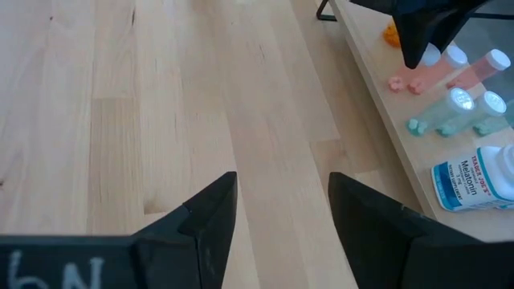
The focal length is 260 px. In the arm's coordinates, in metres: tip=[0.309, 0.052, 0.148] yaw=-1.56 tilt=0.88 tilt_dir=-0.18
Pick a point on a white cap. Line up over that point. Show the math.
White cap: at (459, 101)
Going straight down, the gripper lands at: (229, 244)
Error right in the picture ≈ 0.203 m
Error up in the picture ≈ 0.122 m
Picture right, in the arm's axes = (cos(yaw), sin(yaw)) = (cos(-1.56), sin(-1.56)) = (0.011, -1.000)
Picture up, in the arm's axes = (-sin(yaw), cos(yaw)) = (1.000, 0.011)
Move = error right * picture right + error up * picture up = 0.203 * (0.011, -1.000) + 0.122 * (1.000, 0.011) = (0.124, -0.202) m
Target = tip + move = (0.309, 0.052) + (0.124, -0.202) = (0.433, -0.150) m
Distance to move = sqrt(0.124^2 + (-0.202)^2) = 0.237 m
Lined up to begin with (within 0.02 m)? 0.237 >= 0.02, so no
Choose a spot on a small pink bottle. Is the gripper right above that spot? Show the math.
Small pink bottle: at (493, 63)
Going straight down, the gripper lands at: (229, 244)
Error right in the picture ≈ 0.289 m
Error up in the picture ≈ 0.195 m
Picture right, in the arm's axes = (cos(yaw), sin(yaw)) = (cos(-1.56), sin(-1.56)) = (0.011, -1.000)
Picture up, in the arm's axes = (-sin(yaw), cos(yaw)) = (1.000, 0.011)
Move = error right * picture right + error up * picture up = 0.289 * (0.011, -1.000) + 0.195 * (1.000, 0.011) = (0.198, -0.287) m
Target = tip + move = (0.309, 0.052) + (0.198, -0.287) = (0.507, -0.235) m
Distance to move = sqrt(0.198^2 + (-0.287)^2) = 0.349 m
Lined up (within 0.02 m)? 0.349 >= 0.02, so no
